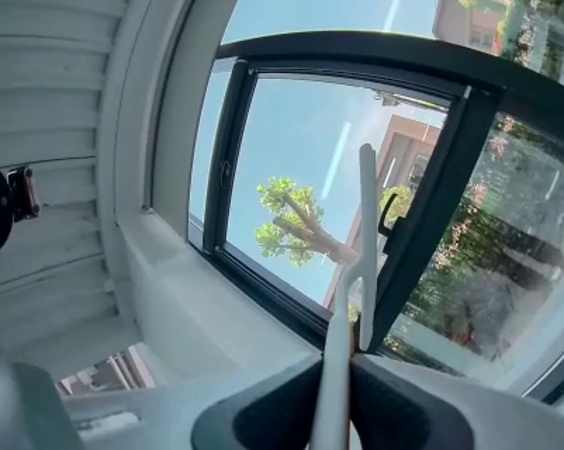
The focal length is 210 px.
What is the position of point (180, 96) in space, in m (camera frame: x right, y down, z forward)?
(-0.516, -0.625, 0.980)

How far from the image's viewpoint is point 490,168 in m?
0.35

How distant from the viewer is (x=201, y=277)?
0.89 metres

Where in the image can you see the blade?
(367,239)

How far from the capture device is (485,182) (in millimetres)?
364

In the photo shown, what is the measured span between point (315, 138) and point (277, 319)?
0.64m

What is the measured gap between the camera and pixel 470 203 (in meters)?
0.40

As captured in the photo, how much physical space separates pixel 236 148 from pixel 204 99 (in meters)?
0.28

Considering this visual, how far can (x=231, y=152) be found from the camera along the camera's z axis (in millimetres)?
851

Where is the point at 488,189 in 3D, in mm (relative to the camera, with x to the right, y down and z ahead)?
(486, -105, 361)

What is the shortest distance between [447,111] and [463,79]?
0.277ft

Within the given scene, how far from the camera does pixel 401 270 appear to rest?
47.4cm

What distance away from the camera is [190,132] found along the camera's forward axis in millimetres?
919

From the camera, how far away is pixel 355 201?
591 mm

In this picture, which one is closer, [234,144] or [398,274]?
[398,274]

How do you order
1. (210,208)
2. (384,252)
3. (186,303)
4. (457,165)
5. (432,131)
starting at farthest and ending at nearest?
(210,208)
(186,303)
(384,252)
(432,131)
(457,165)

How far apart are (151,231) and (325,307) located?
1.01 meters

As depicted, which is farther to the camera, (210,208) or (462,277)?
(210,208)
